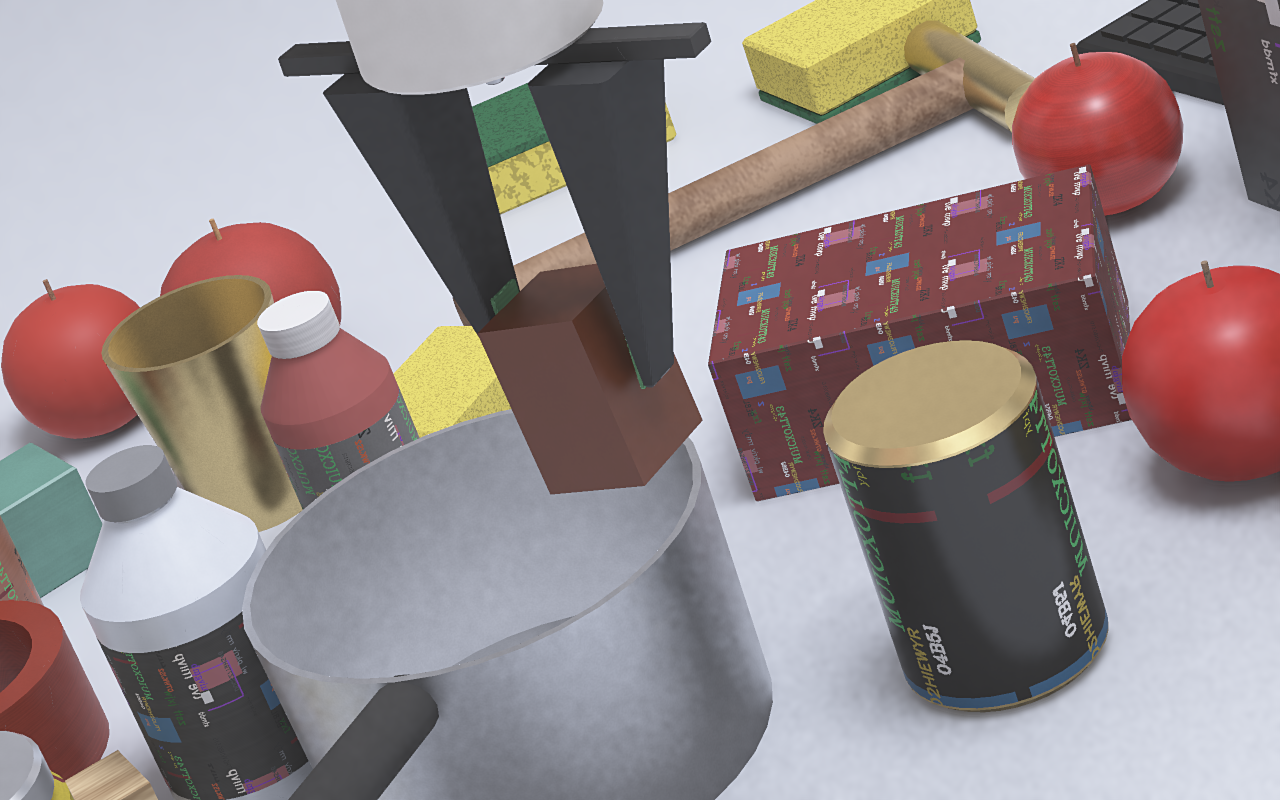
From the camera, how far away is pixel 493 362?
2.835 feet

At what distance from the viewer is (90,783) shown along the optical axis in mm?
1199

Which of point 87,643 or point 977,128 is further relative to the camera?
point 977,128

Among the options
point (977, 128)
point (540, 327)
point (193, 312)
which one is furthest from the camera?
point (977, 128)

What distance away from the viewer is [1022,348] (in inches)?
48.83

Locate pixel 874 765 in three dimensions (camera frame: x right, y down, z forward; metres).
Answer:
(0.080, 0.125, 1.113)

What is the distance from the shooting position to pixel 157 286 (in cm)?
165.9

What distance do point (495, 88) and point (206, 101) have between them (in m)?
0.209

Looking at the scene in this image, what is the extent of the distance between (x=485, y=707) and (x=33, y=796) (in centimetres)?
15.6

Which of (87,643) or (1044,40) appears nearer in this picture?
(87,643)

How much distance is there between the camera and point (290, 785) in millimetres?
1197

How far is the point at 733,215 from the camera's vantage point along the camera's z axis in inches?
59.07

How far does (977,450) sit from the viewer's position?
3.493ft

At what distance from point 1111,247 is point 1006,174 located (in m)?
0.163

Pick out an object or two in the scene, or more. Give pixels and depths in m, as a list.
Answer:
- can (967, 525): 1.076 m
- box (913, 294): 1.253 m

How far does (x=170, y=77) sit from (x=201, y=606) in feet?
2.670

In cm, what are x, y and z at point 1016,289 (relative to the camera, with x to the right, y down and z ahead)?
(14.2, -4.2, 123.0)

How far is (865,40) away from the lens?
156.6 cm
